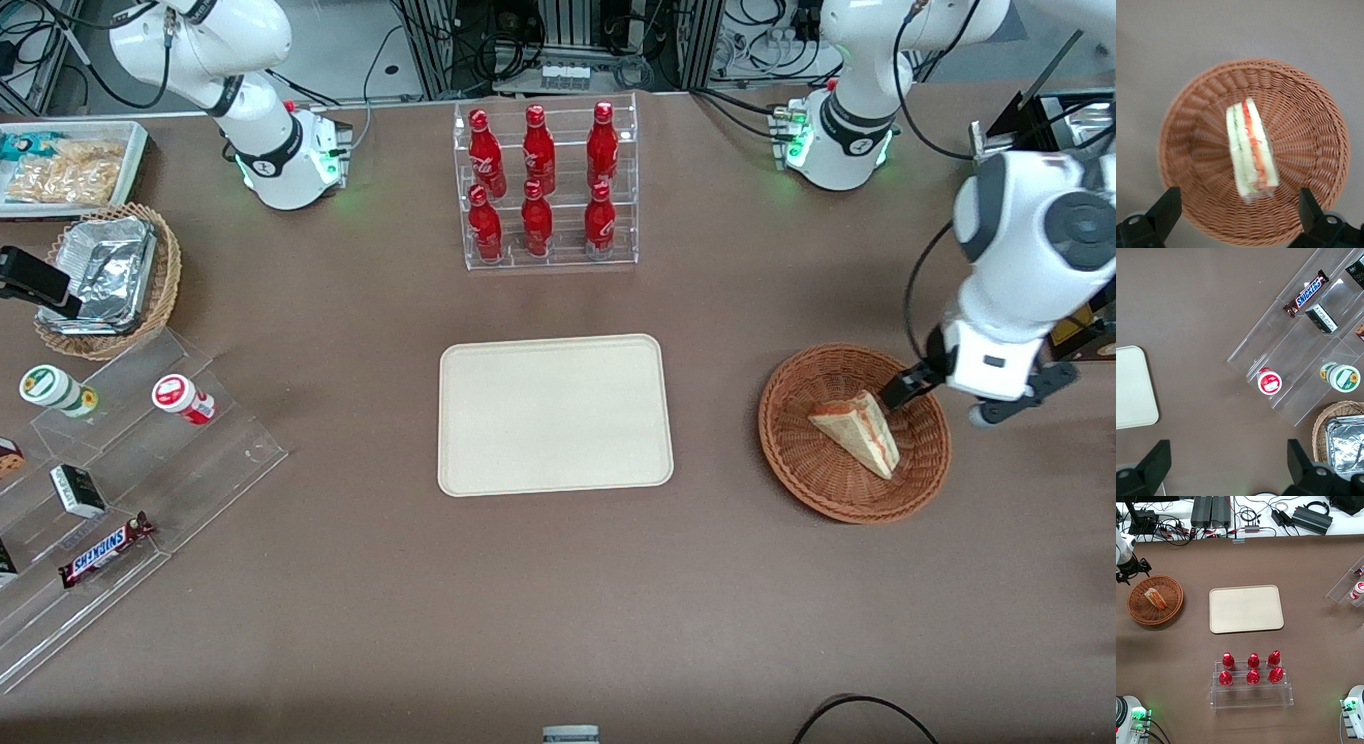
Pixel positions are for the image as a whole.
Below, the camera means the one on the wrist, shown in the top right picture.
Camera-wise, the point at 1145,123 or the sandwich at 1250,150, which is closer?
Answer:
sandwich at 1250,150
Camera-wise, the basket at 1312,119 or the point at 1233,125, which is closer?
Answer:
point at 1233,125
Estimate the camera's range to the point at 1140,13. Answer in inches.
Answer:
14.1
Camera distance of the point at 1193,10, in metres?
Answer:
0.350
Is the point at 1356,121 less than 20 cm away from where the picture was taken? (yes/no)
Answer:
no
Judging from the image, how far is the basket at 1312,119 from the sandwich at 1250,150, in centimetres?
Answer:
14.3
